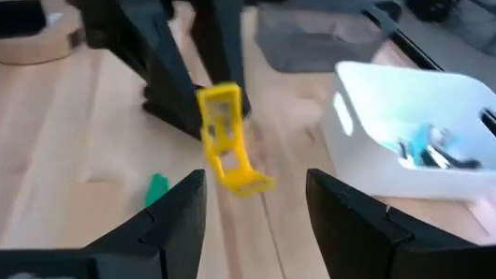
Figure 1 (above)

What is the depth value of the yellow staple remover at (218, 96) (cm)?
12.9 centimetres
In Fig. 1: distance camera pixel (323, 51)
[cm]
45.4 centimetres
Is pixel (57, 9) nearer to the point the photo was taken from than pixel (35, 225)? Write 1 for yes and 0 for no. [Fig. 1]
0
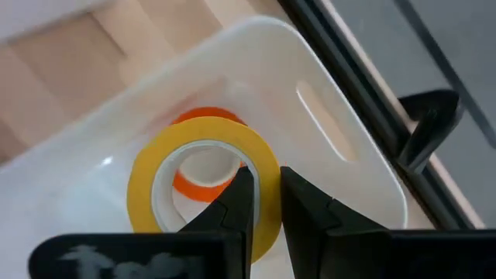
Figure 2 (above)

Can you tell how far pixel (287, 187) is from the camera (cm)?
9.2 centimetres
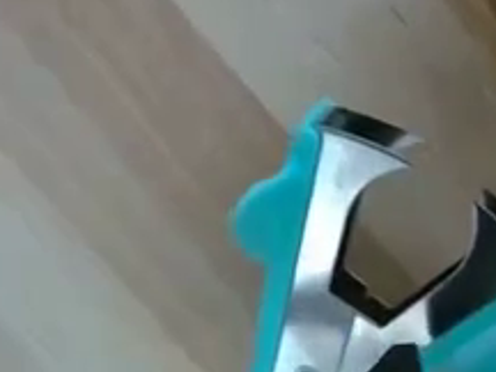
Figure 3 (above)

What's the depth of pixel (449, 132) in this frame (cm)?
11.4 centimetres
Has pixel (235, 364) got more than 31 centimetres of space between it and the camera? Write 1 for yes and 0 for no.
0
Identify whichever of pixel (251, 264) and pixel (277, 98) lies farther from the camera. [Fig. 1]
pixel (277, 98)
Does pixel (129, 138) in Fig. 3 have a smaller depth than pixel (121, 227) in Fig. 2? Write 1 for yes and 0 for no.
1
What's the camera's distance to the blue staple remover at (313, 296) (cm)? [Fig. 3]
11.6 centimetres
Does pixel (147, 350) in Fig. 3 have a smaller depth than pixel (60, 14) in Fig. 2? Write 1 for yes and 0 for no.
1
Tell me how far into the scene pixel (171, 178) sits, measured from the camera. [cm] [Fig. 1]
30.4 centimetres
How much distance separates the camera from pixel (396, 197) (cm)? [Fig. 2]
22.5 centimetres
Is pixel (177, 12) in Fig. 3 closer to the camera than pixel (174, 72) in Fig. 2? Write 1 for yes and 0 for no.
1
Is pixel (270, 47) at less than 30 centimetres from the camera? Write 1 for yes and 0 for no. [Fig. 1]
0
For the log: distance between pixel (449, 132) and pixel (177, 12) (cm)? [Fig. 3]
4.7 centimetres
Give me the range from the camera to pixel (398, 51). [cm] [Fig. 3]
11.4 centimetres
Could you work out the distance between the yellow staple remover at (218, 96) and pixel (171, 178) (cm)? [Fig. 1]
19.4 centimetres
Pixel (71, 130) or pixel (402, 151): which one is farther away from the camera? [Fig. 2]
pixel (402, 151)
